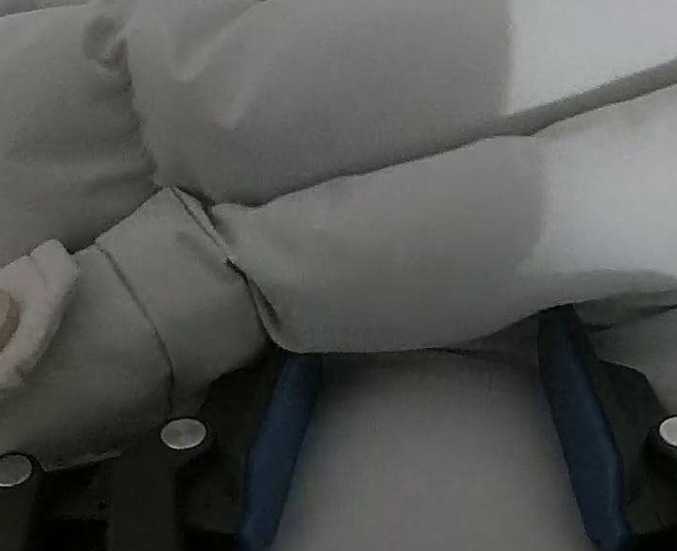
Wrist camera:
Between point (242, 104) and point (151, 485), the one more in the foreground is point (151, 485).
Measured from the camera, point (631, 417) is 3 in away.
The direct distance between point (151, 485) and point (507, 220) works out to 3 in.
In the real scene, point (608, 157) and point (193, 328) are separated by 3 in, point to point.
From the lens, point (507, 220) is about 4 in away.
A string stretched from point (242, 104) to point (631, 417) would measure 3 in.
